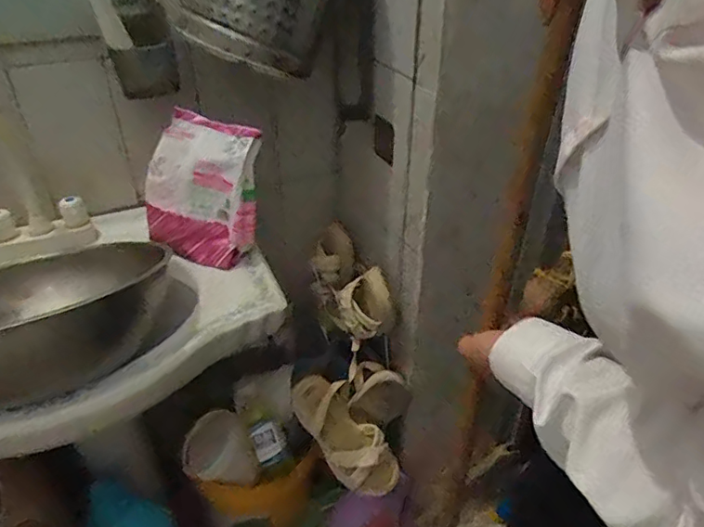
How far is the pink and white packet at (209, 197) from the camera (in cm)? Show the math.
Opposite edges: (202, 115), (203, 266)
Physical span ≈ 22.1 cm
Apparent span = √((203 − 202)² + (266 − 115)²) = 151 px
Focal length ≈ 540 px
Depth = focal length × physical span / apparent span = 540 × 22.1 / 151 = 79.0 cm
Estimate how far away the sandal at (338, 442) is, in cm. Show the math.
Opposite edges: (308, 376), (385, 494)
Physical span ≈ 25.3 cm
Apparent span = √((385 − 308)² + (494 − 376)²) = 141 px
Depth = focal length × physical span / apparent span = 540 × 25.3 / 141 = 96.9 cm
